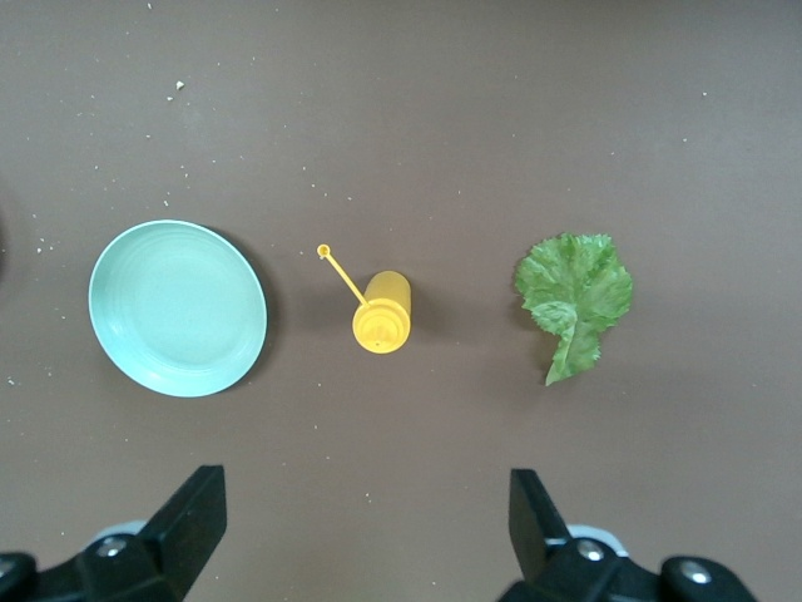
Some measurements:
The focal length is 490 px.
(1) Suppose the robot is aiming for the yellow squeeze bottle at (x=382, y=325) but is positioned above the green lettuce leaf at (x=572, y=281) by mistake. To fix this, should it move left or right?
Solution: left
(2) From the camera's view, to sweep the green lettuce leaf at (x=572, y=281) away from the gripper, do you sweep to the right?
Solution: yes
